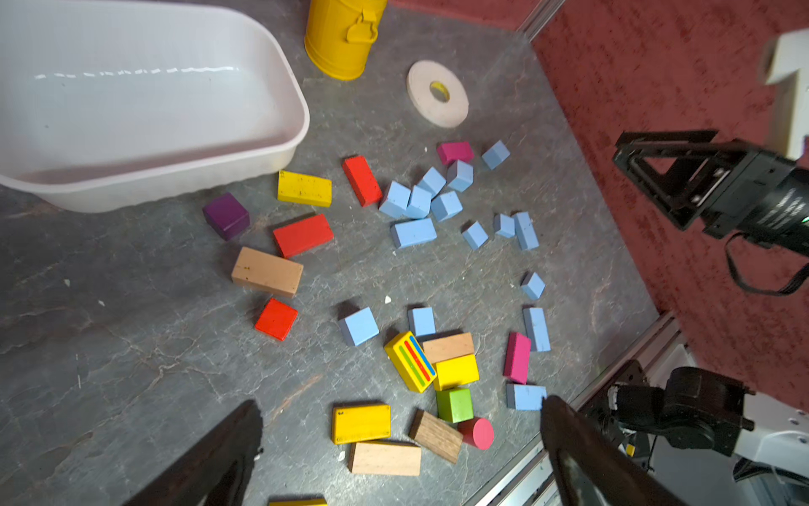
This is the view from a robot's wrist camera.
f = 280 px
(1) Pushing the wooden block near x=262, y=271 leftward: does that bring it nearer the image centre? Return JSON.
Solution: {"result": "no"}
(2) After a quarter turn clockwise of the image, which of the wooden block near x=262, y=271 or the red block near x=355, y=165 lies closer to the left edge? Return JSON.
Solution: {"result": "the wooden block"}
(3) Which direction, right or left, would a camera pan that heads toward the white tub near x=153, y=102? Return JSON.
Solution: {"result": "left"}
